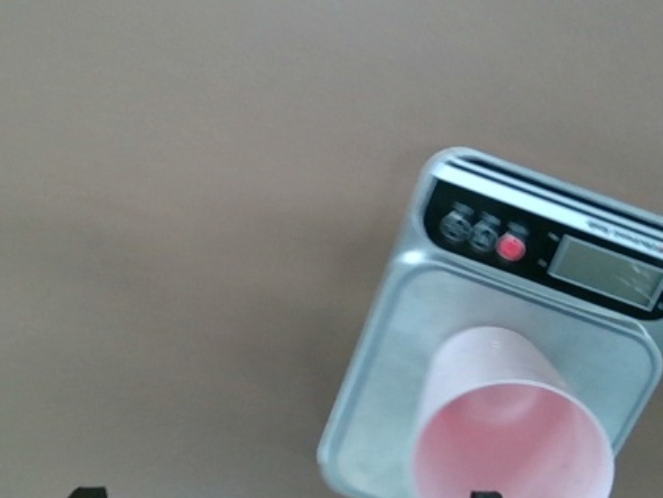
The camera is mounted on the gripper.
Of pixel 150,391 and pixel 241,51, the one nearer the lens is pixel 241,51.
Pixel 500,257 has a depth from the camera of 303 mm.
The distance between the lens and pixel 348,55 is 305 mm.
Between pixel 150,391 and pixel 488,70, the distance is 268 mm.
The depth of pixel 348,235 is 331 mm.
Between pixel 348,235 and pixel 500,257, the distance is 80 mm.
The vector from pixel 348,55 to pixel 241,51 has a length of 54 mm.
